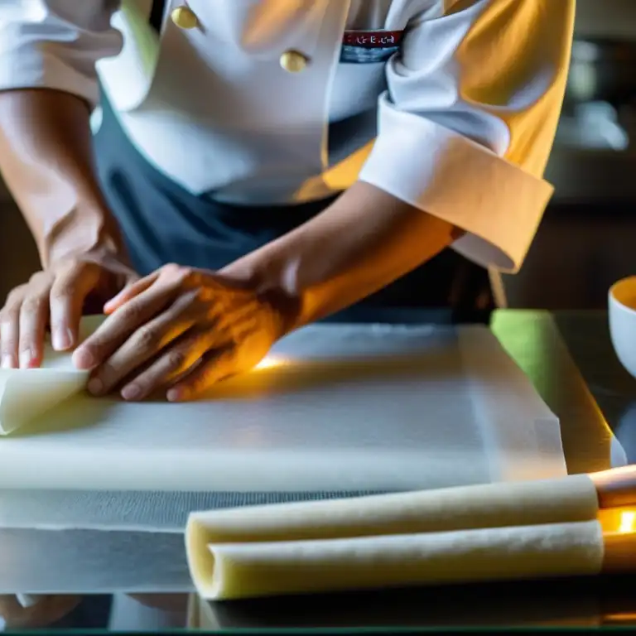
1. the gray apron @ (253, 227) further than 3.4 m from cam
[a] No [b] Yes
[a] No
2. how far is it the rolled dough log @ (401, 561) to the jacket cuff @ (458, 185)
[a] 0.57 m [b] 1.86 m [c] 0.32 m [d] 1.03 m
[a] 0.57 m
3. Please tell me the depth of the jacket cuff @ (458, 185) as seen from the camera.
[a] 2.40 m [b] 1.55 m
[b] 1.55 m
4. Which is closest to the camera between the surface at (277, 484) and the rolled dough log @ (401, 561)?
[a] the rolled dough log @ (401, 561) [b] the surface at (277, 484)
[a] the rolled dough log @ (401, 561)
